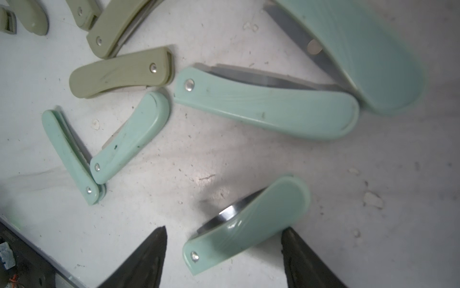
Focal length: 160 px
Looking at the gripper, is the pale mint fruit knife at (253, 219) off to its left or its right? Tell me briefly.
Right for the pale mint fruit knife at (253, 219).

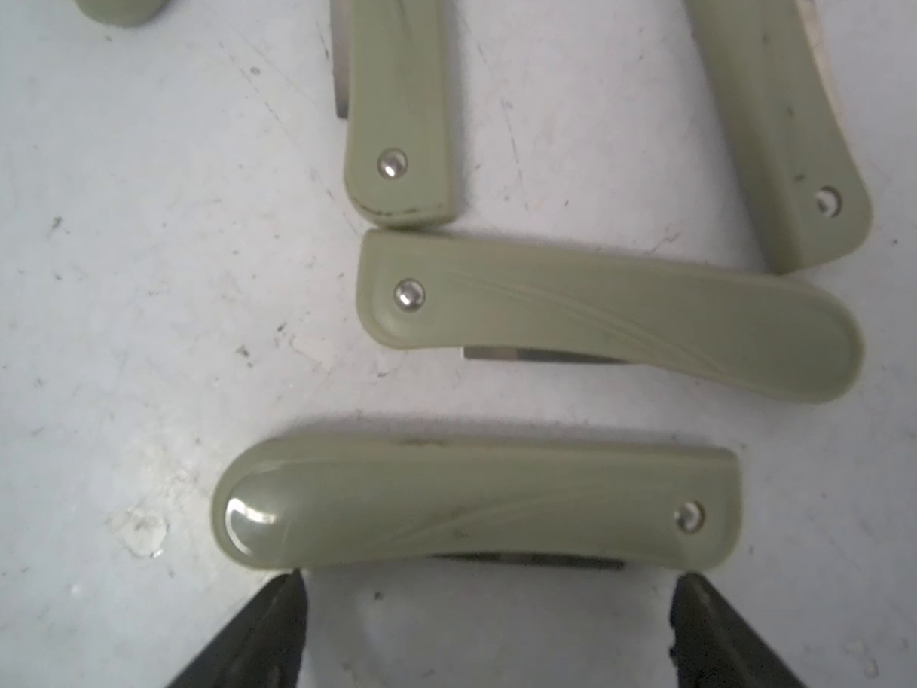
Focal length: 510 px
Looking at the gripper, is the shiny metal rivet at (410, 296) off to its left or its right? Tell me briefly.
Left for the shiny metal rivet at (410, 296).

